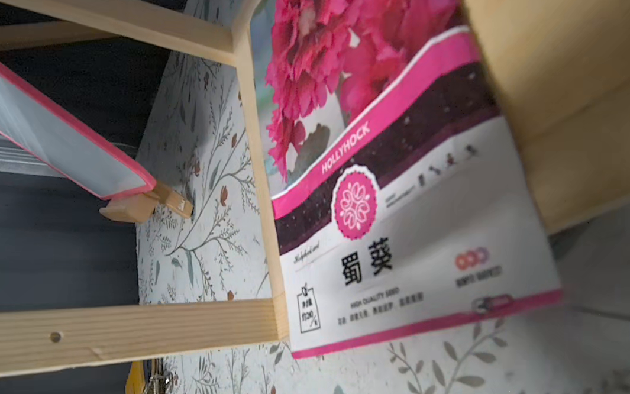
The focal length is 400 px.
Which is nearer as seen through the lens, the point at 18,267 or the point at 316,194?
the point at 316,194

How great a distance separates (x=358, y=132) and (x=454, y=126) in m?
0.042

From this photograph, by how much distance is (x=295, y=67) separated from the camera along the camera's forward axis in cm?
19.4

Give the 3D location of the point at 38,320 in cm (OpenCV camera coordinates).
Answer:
(-10.1, 4.3, 13.9)

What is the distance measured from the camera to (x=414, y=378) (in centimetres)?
14.7

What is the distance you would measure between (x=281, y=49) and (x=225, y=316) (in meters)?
0.125

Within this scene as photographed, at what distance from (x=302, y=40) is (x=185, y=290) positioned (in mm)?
279

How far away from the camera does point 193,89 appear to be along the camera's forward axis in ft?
1.351

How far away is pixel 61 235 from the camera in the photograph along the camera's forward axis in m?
0.586

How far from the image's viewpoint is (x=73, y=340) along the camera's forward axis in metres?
0.141

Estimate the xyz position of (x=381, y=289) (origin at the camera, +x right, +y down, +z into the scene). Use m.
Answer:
(0.022, 0.029, 0.131)

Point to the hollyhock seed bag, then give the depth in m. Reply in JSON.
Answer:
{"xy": [395, 181], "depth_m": 0.132}

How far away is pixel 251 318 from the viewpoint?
0.593 ft

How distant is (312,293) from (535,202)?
0.092 metres

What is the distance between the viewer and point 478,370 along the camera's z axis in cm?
12.6

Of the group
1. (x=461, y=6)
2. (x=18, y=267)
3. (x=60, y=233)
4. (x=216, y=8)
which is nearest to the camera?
(x=461, y=6)

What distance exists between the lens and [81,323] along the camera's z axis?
0.145m

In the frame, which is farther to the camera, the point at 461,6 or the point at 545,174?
the point at 461,6
